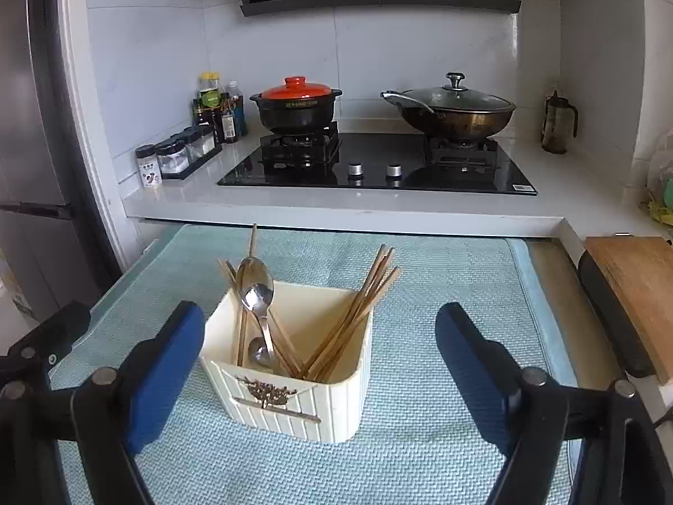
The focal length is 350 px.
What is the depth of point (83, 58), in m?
0.617
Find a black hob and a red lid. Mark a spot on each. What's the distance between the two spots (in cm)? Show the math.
Black hob: pixel (328, 157), depth: about 92.9 cm
Red lid: pixel (296, 88), depth: about 88.8 cm
Difference in the image plane: about 20.1 cm
Depth difference = 92.9 - 88.8 = 4.1 cm
Straight-line distance = sqrt(difference in the image plane^2 + depth difference^2) = sqrt(20.1^2 + 4.1^2) = 20.5 cm
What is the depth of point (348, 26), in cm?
104.4
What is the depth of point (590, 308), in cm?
43.3
